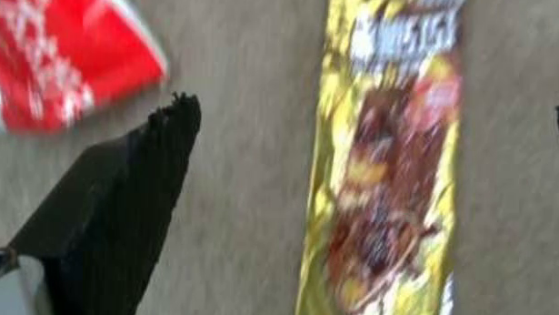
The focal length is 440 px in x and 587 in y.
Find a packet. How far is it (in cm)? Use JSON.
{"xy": [391, 177], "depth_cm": 22.3}
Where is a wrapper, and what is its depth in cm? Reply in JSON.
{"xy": [27, 39], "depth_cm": 23.0}
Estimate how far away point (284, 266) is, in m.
0.227
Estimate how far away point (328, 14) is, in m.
0.244
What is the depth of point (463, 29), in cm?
24.3
